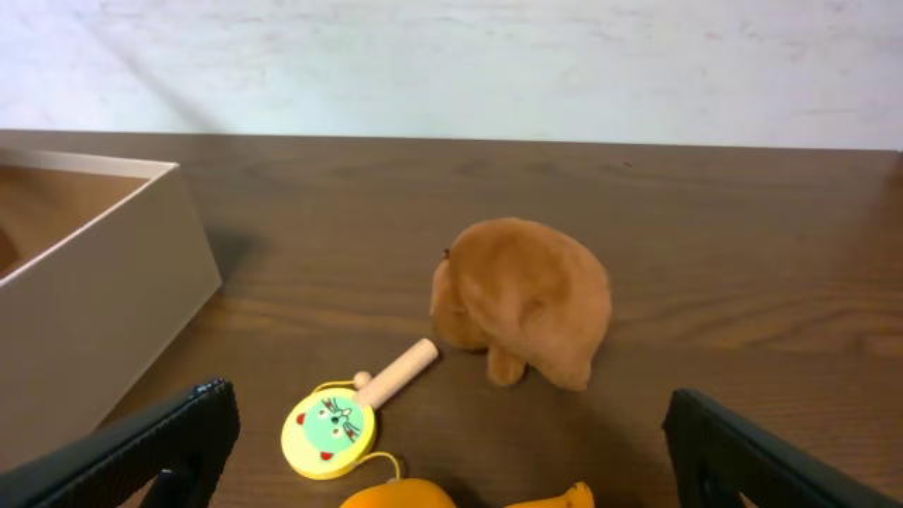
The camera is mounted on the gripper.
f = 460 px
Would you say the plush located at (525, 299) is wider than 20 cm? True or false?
false
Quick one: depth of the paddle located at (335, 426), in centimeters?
24.2 cm
